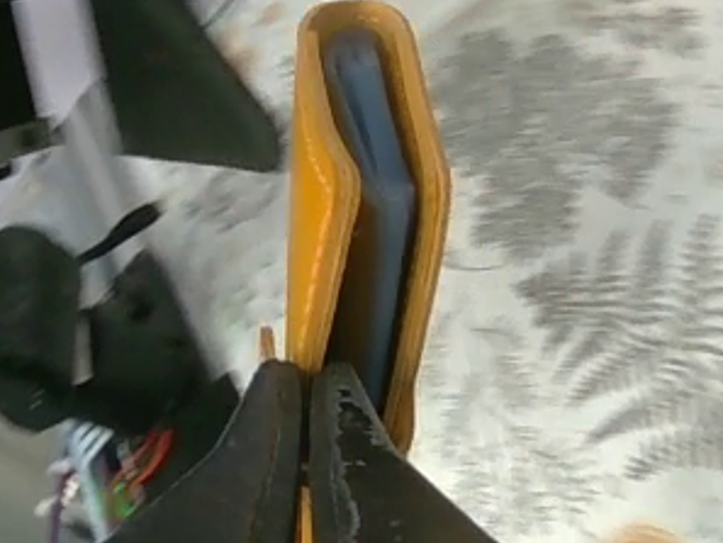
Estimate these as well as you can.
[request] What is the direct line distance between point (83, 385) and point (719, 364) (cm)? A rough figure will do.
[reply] 31
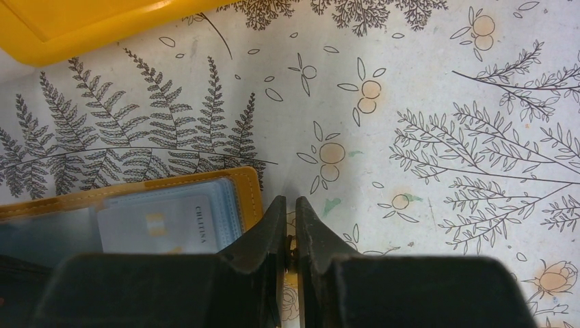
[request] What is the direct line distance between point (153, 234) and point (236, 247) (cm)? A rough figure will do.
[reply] 8
